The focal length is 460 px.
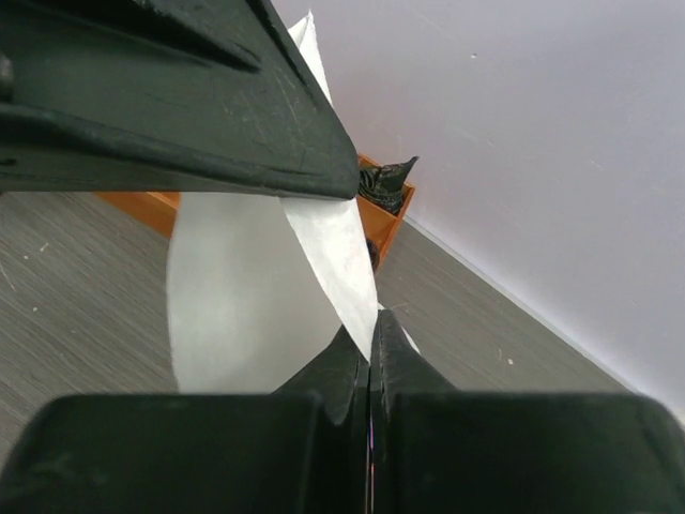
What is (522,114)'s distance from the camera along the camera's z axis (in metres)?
0.553

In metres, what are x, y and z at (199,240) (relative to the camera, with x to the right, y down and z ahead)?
(-0.048, -0.006, 0.161)

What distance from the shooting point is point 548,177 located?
1.891 feet

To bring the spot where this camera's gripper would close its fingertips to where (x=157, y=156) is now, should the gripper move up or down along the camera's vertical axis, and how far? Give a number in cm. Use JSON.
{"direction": "up", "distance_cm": 3.4}

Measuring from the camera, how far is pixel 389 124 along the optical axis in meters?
0.646

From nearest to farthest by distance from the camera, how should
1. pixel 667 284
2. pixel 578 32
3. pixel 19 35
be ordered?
pixel 19 35 → pixel 578 32 → pixel 667 284

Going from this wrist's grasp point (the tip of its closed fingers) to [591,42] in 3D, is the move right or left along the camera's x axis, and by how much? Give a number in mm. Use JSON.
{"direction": "right", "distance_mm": 262}

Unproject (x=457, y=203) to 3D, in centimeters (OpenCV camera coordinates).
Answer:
(16.7, -7.6, 65.8)

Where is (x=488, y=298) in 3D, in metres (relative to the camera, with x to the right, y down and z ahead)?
(0.209, 0.059, 0.644)

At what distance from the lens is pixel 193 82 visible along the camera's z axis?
7.7 centimetres

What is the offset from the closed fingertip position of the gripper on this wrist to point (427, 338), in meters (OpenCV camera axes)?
(0.095, 0.079, 0.405)

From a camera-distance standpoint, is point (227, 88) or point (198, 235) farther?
point (198, 235)

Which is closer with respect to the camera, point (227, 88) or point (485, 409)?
point (485, 409)

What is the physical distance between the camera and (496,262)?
67.4 cm

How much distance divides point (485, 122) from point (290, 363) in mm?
512

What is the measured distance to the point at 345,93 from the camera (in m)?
0.654

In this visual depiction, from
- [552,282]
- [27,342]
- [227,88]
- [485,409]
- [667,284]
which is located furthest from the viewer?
[552,282]

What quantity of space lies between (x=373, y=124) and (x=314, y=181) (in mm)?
587

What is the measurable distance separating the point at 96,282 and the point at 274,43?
16.42 inches

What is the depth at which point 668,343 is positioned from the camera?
0.607m

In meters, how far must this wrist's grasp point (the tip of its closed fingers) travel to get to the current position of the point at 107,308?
0.359

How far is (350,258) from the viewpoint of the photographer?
0.114 meters

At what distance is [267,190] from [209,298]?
0.085 meters

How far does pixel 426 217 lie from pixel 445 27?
0.853ft

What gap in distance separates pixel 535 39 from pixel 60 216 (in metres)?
0.535

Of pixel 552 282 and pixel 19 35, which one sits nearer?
pixel 19 35

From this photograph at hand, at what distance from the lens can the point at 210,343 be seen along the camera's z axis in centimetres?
16.9
